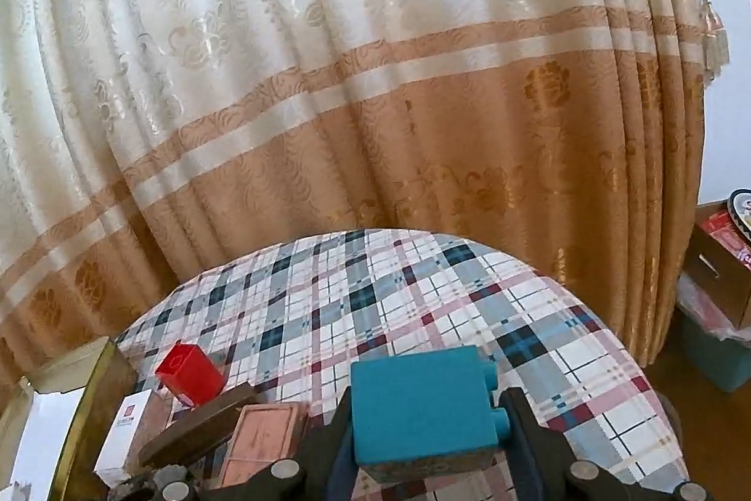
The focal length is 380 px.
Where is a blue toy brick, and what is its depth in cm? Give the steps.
Pixel: (421, 409)
Opposite edges: (353, 423), (491, 405)
Size in the image = √((491 - 353)² + (423 - 405)²) = 139 px
Physical size ≈ 3.8 cm
Distance = focal length · physical size / size in the image = 380 · 3.8 / 139 = 10.4 cm
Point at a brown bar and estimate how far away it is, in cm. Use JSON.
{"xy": [202, 429], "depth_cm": 19.6}
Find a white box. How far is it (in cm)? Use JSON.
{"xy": [141, 418], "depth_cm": 20.7}
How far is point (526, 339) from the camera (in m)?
0.206
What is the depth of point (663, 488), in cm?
11.7
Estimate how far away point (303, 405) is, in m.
0.206
